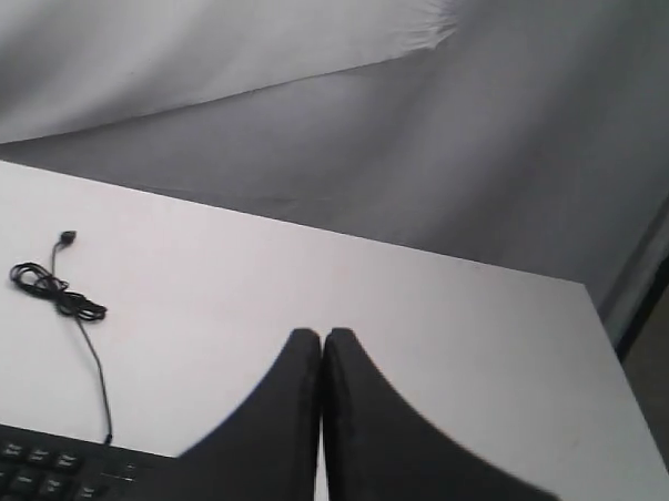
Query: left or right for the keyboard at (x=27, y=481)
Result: left
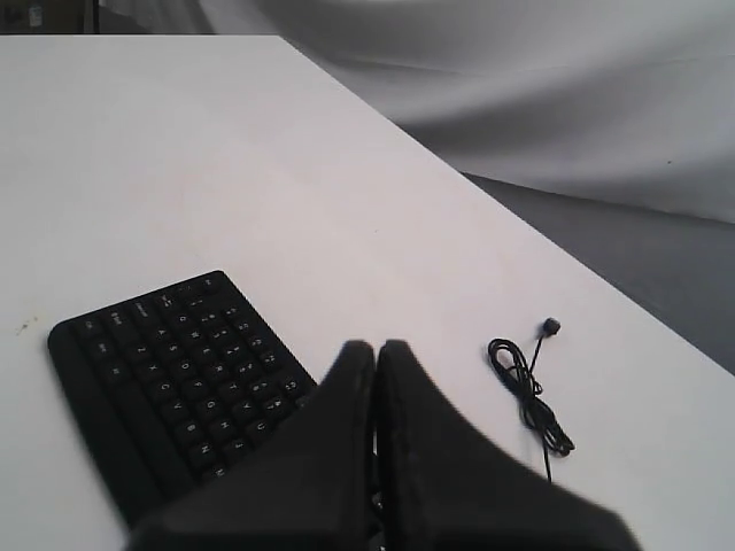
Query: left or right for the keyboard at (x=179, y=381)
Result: left
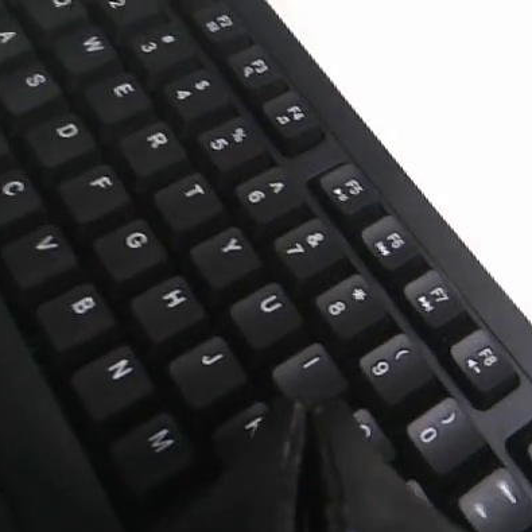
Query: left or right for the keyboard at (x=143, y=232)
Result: left
